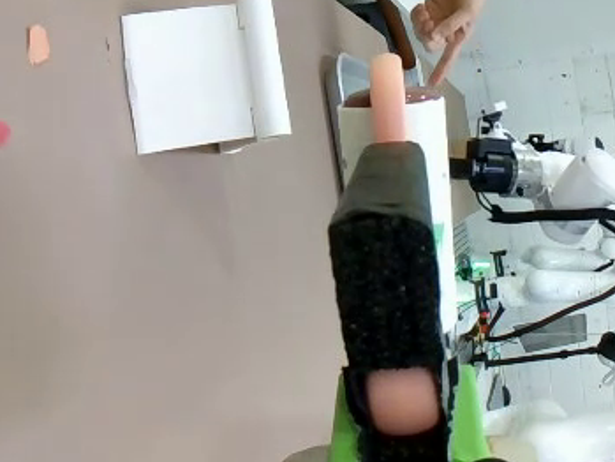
Prompt: So how far away from us is the spot at (x=302, y=52) in this picture?
Response: About 0.78 m.

Prompt: So how far away from us is the spot at (x=589, y=120) in this picture?
Response: About 3.98 m.

Prompt: So how far away from us is the spot at (x=459, y=104) in this picture?
Response: About 3.15 m.

Prompt: So how far away from us is the spot at (x=496, y=394) in this picture?
Response: About 2.86 m.

Prompt: So how far away from us is the spot at (x=540, y=46) in this picture?
Response: About 4.12 m.

